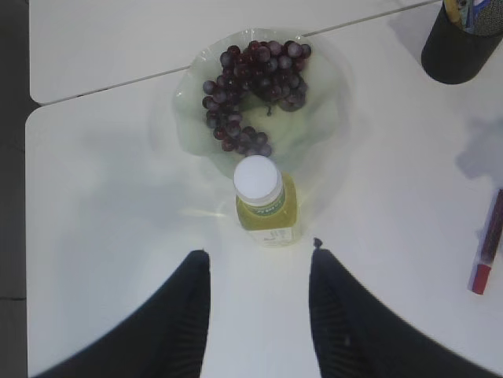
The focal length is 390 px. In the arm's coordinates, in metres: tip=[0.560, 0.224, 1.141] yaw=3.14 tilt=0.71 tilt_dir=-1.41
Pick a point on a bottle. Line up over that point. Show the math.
Bottle: pixel (266, 198)
Going straight down, the gripper lands at: (297, 301)
Offset right in the image: about -0.017 m
Offset up in the image: about 0.076 m
Image right, in the arm's axes = (cos(yaw), sin(yaw)) = (cos(3.14), sin(3.14)) = (-1.000, 0.002)
Image up, in the arm's axes = (-sin(yaw), cos(yaw)) = (-0.002, -1.000)
Move = offset right * image right + offset up * image up = -0.017 * (-1.000, 0.002) + 0.076 * (-0.002, -1.000) = (0.017, -0.076) m
Target = tip + move = (0.560, 0.224) + (0.017, -0.076) = (0.577, 0.148) m
Distance to move = sqrt(0.017^2 + (-0.076)^2) = 0.078 m
Lined up already (within 0.02 m)? 0.078 >= 0.02, so no
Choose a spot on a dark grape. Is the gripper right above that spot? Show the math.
Dark grape: pixel (285, 62)
Going straight down, the gripper lands at: (297, 301)
Offset right in the image: about -0.004 m
Offset up in the image: about 0.291 m
Image right, in the arm's axes = (cos(yaw), sin(yaw)) = (cos(3.14), sin(3.14)) = (-1.000, 0.002)
Image up, in the arm's axes = (-sin(yaw), cos(yaw)) = (-0.002, -1.000)
Move = offset right * image right + offset up * image up = -0.004 * (-1.000, 0.002) + 0.291 * (-0.002, -1.000) = (0.003, -0.291) m
Target = tip + move = (0.560, 0.224) + (0.003, -0.291) = (0.563, -0.067) m
Distance to move = sqrt(0.003^2 + (-0.291)^2) = 0.291 m
Lined up (within 0.02 m)? 0.291 >= 0.02, so no
